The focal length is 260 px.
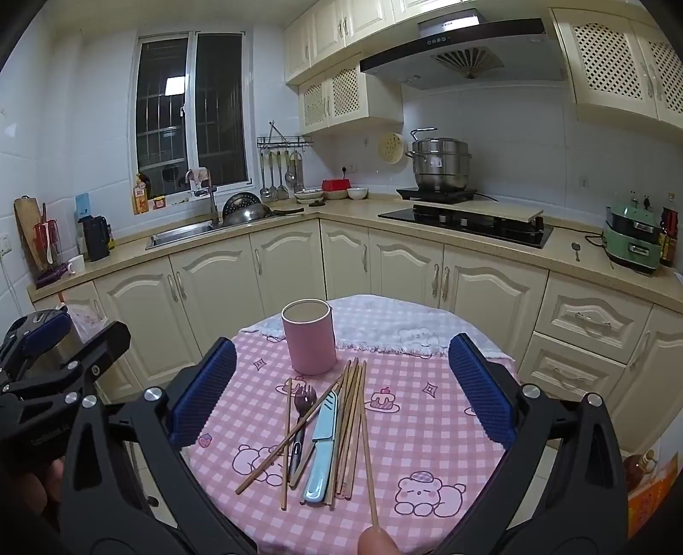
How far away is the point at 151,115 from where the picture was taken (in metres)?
1.222

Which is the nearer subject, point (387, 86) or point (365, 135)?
point (387, 86)

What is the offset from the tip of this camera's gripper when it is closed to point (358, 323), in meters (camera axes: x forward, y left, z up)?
(0.431, -0.031, -0.095)

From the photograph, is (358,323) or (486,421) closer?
(486,421)

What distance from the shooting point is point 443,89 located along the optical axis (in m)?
1.212

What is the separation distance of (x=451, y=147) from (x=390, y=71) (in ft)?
1.656

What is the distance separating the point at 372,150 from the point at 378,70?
77.4 cm

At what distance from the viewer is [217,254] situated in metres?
1.192

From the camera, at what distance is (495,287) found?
79.2 centimetres

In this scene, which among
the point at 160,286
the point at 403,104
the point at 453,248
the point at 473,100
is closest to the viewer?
the point at 453,248

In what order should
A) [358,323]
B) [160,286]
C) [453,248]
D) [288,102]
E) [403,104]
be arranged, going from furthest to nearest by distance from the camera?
[288,102] > [403,104] > [160,286] > [453,248] > [358,323]

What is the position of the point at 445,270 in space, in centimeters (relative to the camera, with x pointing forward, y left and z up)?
(94.6, -38.3, -2.7)

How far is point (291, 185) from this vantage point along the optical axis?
1.956 m

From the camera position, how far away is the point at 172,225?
1.462 m

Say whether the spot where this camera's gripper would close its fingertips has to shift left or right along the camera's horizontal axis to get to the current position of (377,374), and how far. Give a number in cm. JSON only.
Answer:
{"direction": "right", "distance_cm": 5.6}

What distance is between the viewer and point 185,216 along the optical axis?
1.526 metres

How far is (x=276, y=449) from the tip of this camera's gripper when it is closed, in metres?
0.261

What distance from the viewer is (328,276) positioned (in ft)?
5.327

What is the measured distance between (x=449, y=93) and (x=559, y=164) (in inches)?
28.69

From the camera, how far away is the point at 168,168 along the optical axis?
1432mm

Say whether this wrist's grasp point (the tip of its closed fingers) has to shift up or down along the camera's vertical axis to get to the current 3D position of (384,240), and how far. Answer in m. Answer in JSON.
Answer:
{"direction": "up", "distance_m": 0.136}

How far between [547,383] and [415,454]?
0.785 m

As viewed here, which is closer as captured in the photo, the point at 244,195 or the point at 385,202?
the point at 244,195

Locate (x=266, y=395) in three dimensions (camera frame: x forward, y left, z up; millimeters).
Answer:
(375, 125, -215)

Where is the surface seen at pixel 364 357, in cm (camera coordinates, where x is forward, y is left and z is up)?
(45.8, -3.7, -17.2)

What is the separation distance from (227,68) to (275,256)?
1.518 m

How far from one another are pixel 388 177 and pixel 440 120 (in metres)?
0.570
